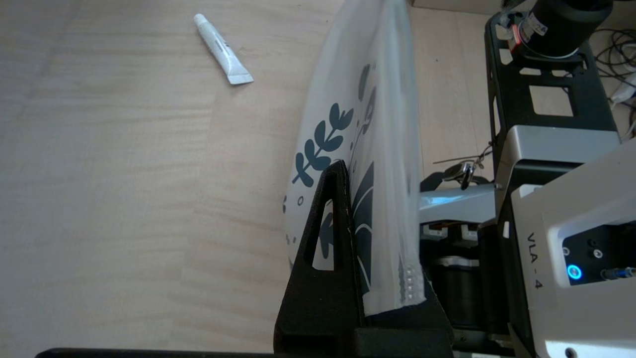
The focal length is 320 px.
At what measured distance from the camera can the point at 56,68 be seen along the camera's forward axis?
0.24 m

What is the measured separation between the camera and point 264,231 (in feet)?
0.67

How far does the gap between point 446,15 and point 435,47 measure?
220 millimetres

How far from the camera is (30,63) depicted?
243 mm

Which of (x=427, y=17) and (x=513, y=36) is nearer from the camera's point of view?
(x=513, y=36)

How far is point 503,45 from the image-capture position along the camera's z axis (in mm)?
501

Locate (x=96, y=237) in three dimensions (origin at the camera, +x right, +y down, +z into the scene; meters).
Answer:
(-0.136, 0.033, 0.196)

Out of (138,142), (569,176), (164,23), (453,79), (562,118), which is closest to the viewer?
(138,142)

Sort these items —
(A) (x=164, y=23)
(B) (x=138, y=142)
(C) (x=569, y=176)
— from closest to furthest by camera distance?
(B) (x=138, y=142)
(A) (x=164, y=23)
(C) (x=569, y=176)

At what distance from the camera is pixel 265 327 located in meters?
0.18

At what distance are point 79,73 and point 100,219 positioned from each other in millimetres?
122

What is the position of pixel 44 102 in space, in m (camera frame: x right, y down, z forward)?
(-0.198, -0.059, 0.231)

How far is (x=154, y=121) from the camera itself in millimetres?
230

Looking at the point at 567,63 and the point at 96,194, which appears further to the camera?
the point at 567,63

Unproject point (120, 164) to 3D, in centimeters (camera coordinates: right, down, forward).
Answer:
(-13.3, -1.3, 21.6)

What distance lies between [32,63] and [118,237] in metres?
0.16

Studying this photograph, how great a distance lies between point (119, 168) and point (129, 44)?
0.11 meters

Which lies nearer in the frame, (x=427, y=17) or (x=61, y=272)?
(x=61, y=272)

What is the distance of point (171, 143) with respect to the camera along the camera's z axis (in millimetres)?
224

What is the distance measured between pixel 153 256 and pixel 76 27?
0.21 metres

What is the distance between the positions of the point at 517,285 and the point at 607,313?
5.28 inches

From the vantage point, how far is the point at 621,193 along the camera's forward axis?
0.26 meters

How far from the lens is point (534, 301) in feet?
1.16
